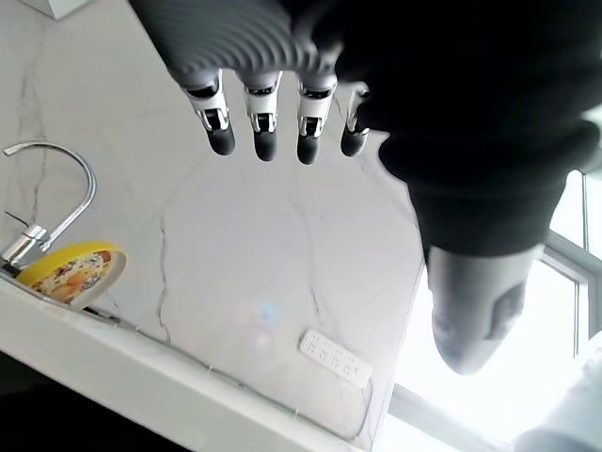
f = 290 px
Question: Distance from camera to the surface at (x=316, y=141): does it exceed 3 in? Answer yes or no.
Answer: yes

Question: Quick one: depth of the surface at (x=271, y=394)? [inches] No need to be exact.
Answer: Measured from the camera, the surface at (x=271, y=394) is 29 in away.

Question: Estimate the camera's range to the surface at (x=576, y=69). [inches] No need to be exact.
Answer: Along the camera's viewing axis, the surface at (x=576, y=69) is 2 in out.

Question: Quick check: how far is the surface at (x=321, y=264) from the surface at (x=576, y=69)? [inches] No need to be exact.
Answer: The 3D distance between the surface at (x=321, y=264) and the surface at (x=576, y=69) comes to 33 in.

